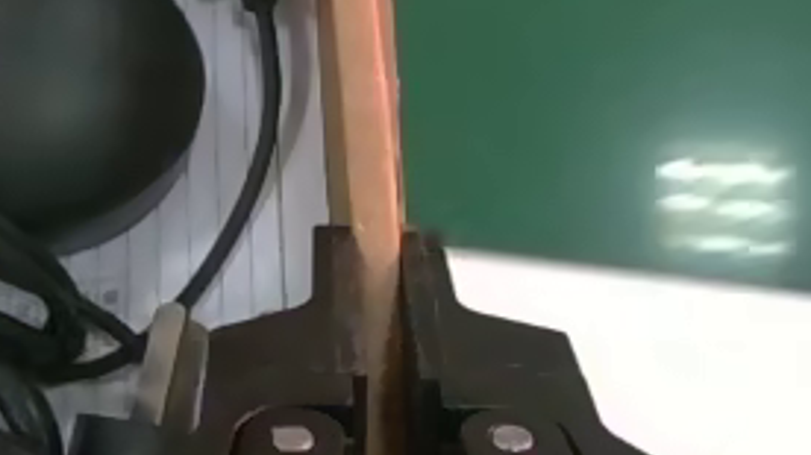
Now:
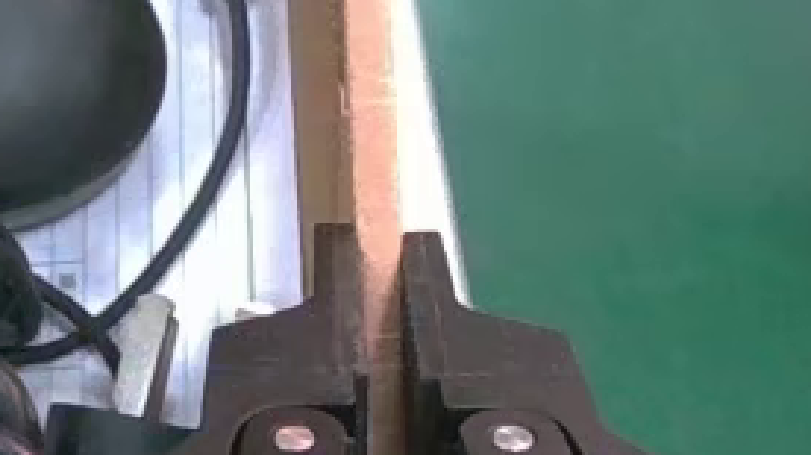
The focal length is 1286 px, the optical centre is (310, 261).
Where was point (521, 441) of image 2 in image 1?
on the gripper
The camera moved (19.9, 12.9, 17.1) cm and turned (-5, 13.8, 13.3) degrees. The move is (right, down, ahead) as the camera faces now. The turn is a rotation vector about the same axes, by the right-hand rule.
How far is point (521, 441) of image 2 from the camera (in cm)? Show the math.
Same point in image 1: it moves with the camera, so can't triangulate
Depth ≈ 11.2 cm
